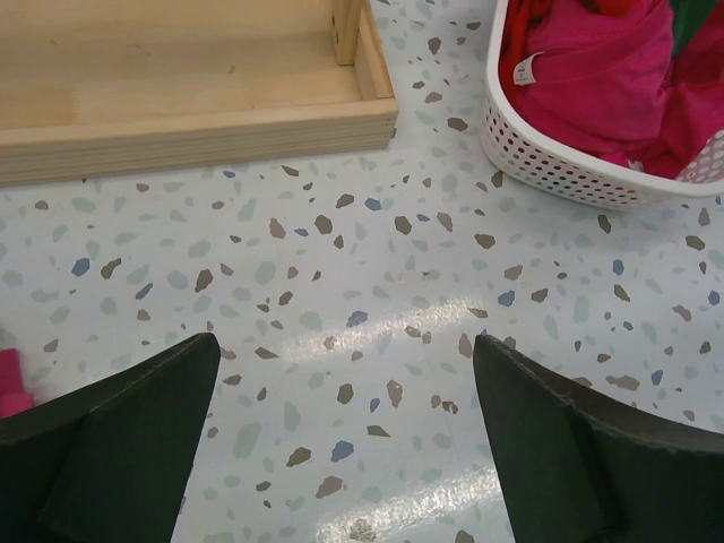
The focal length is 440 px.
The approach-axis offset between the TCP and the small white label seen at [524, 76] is 0.289 metres.
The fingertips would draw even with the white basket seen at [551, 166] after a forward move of 0.239 metres.
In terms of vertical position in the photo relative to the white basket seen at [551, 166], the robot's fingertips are further down.
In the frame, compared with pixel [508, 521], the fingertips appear higher.
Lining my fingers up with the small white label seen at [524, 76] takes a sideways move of 0.141 metres right.
